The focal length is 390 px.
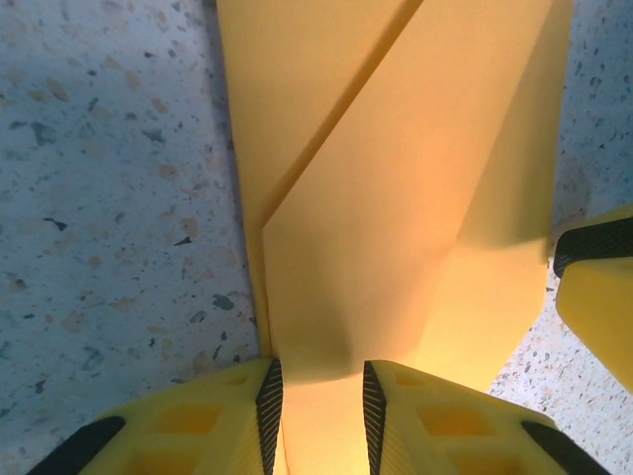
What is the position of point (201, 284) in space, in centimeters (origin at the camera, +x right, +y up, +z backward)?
(-2.4, -1.0, -8.0)

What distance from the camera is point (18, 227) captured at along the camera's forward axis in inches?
2.55

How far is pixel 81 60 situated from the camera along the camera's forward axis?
0.062 metres

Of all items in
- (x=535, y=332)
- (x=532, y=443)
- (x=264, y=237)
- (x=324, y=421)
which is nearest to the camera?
(x=532, y=443)

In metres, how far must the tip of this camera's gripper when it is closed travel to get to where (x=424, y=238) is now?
0.043

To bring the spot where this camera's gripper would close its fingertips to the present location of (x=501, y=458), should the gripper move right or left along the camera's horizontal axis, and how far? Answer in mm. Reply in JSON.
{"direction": "right", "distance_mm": 26}

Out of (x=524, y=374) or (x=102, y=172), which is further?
(x=524, y=374)

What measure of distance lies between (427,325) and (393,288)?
0.020 m

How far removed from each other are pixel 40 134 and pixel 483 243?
105mm

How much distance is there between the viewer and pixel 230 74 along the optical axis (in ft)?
0.230

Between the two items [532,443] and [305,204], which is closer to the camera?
[532,443]

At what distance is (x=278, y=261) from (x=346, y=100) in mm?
37

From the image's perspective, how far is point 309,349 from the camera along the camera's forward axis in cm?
9.3

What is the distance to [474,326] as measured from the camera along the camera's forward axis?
4.62 inches

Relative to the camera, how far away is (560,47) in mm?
101

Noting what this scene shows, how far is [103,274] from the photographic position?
2.84 inches

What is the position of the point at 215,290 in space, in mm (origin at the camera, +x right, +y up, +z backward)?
(-22, -11, -82)

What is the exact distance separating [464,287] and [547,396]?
7.7 cm

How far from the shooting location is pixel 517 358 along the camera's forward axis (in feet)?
0.437

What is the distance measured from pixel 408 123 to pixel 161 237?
0.058 meters

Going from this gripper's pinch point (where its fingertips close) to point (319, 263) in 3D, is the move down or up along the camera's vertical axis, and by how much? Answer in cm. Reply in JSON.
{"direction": "up", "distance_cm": 2.8}

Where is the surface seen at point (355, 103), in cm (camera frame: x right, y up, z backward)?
(0.8, 2.8, -8.0)

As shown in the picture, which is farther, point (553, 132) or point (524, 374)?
point (524, 374)

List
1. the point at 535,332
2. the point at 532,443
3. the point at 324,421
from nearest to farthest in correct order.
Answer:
1. the point at 532,443
2. the point at 324,421
3. the point at 535,332

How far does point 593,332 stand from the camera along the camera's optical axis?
90mm

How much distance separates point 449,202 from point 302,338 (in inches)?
1.98

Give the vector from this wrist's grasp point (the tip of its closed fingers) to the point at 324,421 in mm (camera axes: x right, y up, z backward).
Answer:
(1, -15, -10)
